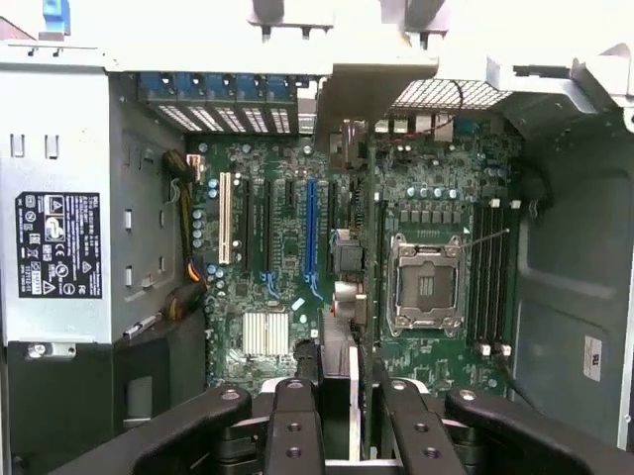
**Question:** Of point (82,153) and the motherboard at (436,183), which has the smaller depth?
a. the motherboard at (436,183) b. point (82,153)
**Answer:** b.

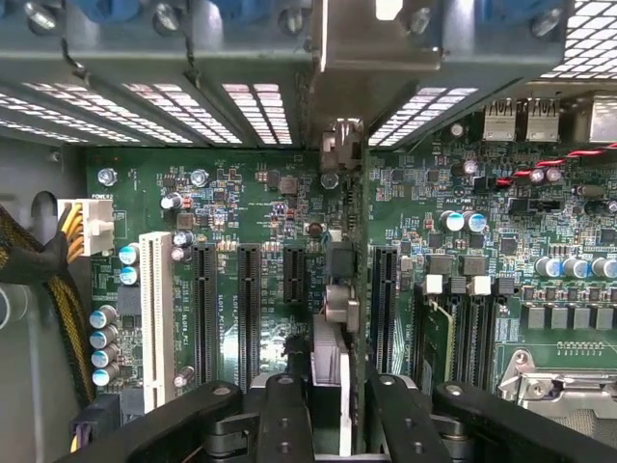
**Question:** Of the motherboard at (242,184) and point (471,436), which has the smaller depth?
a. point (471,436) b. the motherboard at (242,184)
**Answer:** a.

